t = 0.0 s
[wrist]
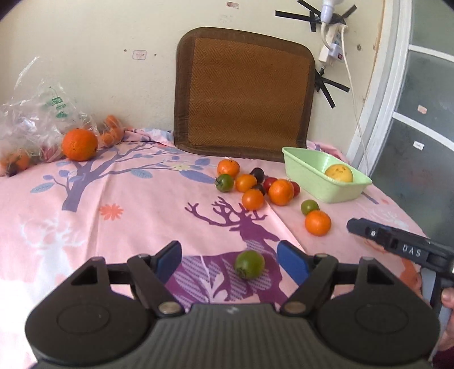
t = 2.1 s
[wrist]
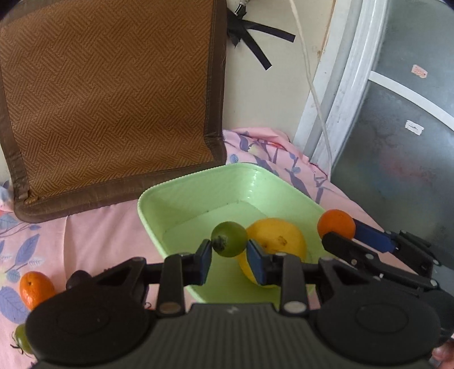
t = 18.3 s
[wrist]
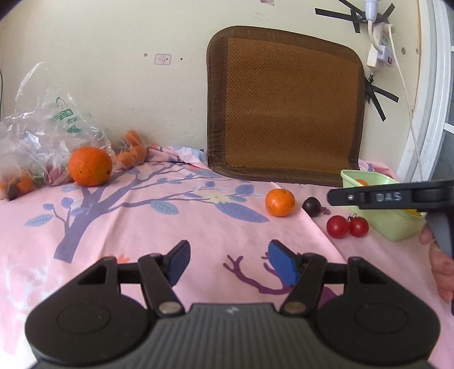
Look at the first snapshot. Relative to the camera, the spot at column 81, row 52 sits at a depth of 33 cm.
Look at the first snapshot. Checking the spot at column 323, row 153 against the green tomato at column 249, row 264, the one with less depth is the green tomato at column 249, row 264.
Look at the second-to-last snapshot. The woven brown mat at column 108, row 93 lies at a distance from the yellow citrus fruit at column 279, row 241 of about 29 cm.
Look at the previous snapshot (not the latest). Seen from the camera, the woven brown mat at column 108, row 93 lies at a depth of 24 cm.
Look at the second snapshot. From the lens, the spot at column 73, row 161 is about 26 cm away.
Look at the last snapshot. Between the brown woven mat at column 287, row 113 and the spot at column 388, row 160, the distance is 42 cm.
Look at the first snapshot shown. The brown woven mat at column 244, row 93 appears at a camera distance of 51 cm.
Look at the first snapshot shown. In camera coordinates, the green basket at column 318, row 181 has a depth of 36 cm.
